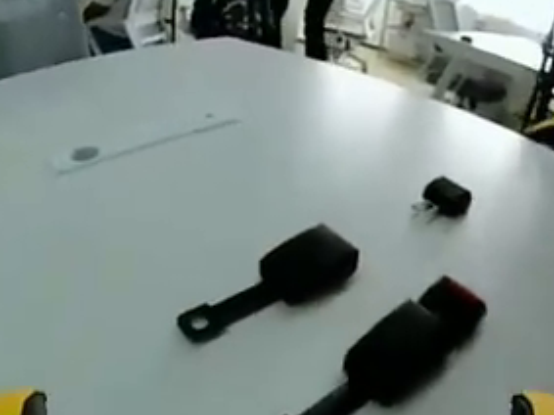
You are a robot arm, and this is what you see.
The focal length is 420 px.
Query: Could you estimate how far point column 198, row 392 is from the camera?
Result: 0.243 m
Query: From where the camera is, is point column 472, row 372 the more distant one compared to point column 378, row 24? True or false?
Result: False
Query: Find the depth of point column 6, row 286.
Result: 0.293 m
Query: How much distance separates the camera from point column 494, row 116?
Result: 2.529 m
